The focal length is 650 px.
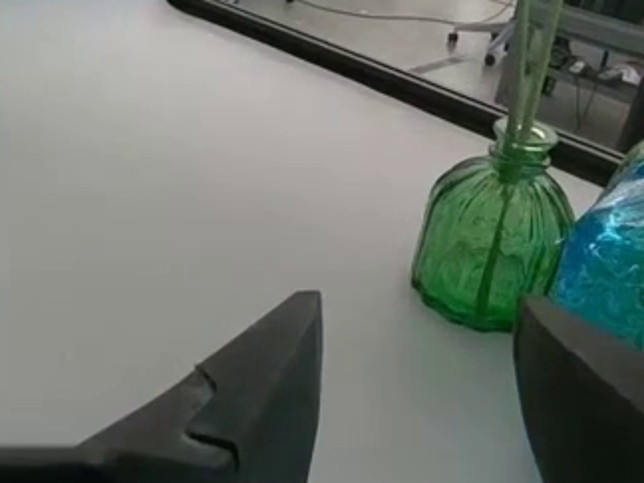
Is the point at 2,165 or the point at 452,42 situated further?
the point at 452,42

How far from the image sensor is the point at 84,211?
303 mm

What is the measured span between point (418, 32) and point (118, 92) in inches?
146.84

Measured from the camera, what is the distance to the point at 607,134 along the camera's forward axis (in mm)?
2886

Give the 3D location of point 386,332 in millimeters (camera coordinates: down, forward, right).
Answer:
(37, 263, 27)

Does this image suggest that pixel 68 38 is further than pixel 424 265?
Yes

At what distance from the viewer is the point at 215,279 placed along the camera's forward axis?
27.6cm

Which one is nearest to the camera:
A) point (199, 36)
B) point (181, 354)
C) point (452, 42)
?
point (181, 354)

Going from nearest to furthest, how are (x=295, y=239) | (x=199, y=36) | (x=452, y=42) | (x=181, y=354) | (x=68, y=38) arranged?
1. (x=181, y=354)
2. (x=295, y=239)
3. (x=68, y=38)
4. (x=199, y=36)
5. (x=452, y=42)

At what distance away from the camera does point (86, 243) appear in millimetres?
284

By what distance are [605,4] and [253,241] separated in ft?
9.840

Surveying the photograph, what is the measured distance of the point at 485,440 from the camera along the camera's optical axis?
0.223 metres

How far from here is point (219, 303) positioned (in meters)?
0.264

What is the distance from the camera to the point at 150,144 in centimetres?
36.8

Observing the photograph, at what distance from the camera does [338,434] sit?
21.7cm

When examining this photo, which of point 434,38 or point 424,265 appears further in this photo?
point 434,38

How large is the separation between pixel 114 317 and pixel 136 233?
5.6 centimetres

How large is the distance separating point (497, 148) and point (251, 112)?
0.210 meters

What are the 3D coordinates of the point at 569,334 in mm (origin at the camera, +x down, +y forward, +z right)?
(13, 87, 34)

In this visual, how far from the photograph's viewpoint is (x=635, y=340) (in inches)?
6.85

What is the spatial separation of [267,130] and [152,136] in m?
0.072

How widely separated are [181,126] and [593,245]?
27.9 cm

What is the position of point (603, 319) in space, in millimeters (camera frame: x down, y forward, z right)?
(22, 179, 80)
